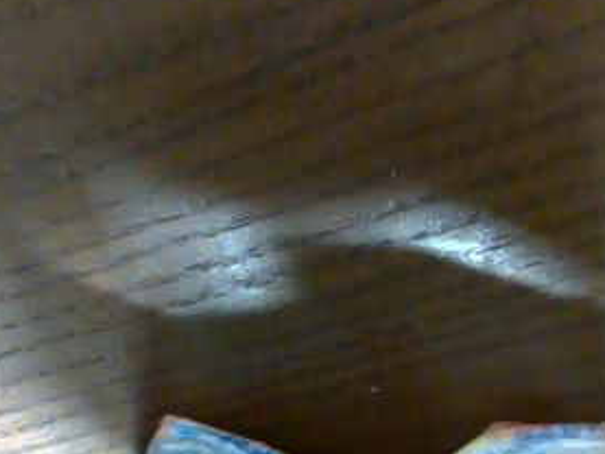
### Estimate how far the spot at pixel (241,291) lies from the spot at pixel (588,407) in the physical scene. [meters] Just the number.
0.046

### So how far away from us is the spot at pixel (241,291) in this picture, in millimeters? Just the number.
77

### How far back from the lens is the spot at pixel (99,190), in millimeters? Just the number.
71

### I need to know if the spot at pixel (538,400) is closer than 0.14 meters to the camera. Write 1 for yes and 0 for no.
1

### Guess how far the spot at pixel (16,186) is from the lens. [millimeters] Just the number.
71

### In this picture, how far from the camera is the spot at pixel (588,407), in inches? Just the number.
3.3

